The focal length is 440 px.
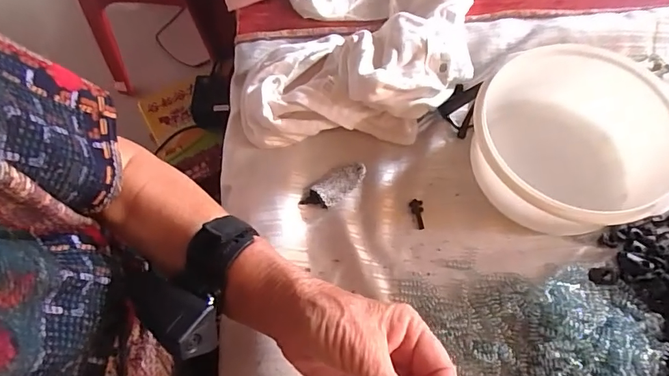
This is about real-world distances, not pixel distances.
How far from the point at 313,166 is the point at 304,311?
18.9cm

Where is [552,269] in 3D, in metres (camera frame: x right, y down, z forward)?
(0.186, 0.070, 0.374)

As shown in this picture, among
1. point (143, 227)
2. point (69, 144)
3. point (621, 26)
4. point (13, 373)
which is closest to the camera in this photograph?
point (13, 373)

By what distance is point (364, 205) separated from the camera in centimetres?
40.9

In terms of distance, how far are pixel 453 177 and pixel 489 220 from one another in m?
0.051

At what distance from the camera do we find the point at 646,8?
1.648 ft

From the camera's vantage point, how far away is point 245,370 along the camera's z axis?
344 mm

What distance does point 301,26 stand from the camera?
1.682 ft

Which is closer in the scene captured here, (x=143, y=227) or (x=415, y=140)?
(x=143, y=227)

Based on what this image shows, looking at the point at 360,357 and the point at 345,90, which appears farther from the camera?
the point at 345,90

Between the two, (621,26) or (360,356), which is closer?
(360,356)

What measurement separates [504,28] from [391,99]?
17.9 centimetres

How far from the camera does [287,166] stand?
426mm

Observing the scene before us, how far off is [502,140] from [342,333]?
0.276 meters

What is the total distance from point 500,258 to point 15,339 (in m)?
0.351

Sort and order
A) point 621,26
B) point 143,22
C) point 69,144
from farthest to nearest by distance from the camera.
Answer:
point 143,22
point 621,26
point 69,144

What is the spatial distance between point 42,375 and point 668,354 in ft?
1.382

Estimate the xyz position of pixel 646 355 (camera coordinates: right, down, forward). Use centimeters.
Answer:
(23.0, 12.4, 32.4)

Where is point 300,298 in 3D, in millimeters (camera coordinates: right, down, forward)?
(-21, 67, 269)

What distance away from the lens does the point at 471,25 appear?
1.577ft

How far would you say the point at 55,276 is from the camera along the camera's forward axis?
0.264 meters

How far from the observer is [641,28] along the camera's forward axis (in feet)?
1.546

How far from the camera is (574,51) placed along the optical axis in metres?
0.384
